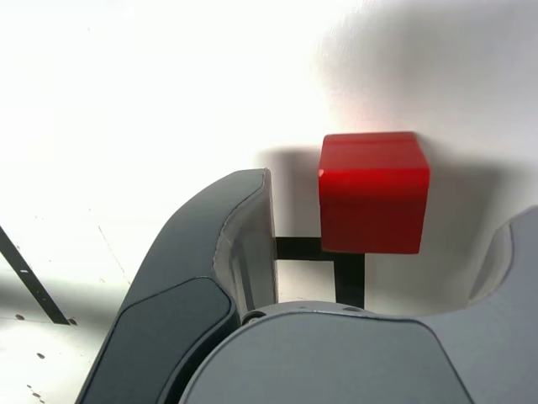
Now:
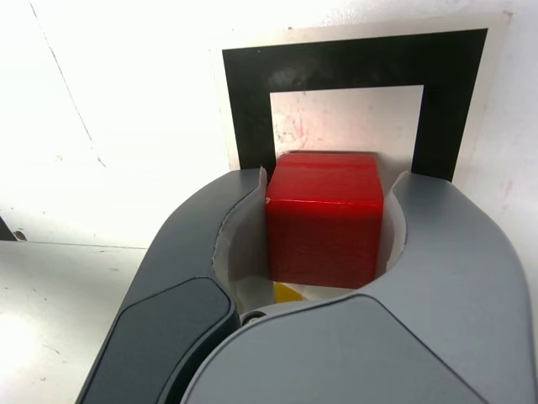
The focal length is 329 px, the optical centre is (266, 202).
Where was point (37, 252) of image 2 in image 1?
[84, 332]
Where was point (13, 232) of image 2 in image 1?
[67, 319]
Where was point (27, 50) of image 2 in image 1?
[84, 226]
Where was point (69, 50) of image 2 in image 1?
[110, 228]
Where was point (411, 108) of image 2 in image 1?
[328, 271]
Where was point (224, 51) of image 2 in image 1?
hidden
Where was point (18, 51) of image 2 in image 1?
[78, 226]
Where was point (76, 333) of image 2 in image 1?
hidden
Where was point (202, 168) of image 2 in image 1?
hidden
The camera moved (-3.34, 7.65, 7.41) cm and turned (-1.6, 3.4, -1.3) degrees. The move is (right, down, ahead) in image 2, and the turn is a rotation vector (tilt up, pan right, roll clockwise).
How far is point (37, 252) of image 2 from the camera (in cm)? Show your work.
In image 1: (84, 332)
Lens distortion: small
With the camera's turn undone = (84, 332) rotated by (1.6, -3.4, 1.3) degrees = (57, 321)
Disparity in y = 321 − 252 = 69 px
Pixels from centre = 321 − 202 = 119 px
Depth = (focal length × move down − pixels from centre × move ahead) / disparity = (329 × 7.65 − 119 × 7.41) / 69 = (2516.85 − 881.79) / 69 = 1635.06 / 69 = 23.7 cm
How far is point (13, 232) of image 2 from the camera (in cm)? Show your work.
In image 1: (67, 319)
Lens distortion: small
With the camera's turn undone = (67, 319) rotated by (1.6, -3.4, 1.3) degrees = (39, 308)
Disparity in y = 308 − 232 = 76 px
Pixels from centre = 308 − 202 = 106 px
Depth = (focal length × move down − pixels from centre × move ahead) / disparity = (329 × 7.65 − 106 × 7.41) / 76 = (2516.85 − 785.46) / 76 = 1731.39 / 76 = 22.8 cm
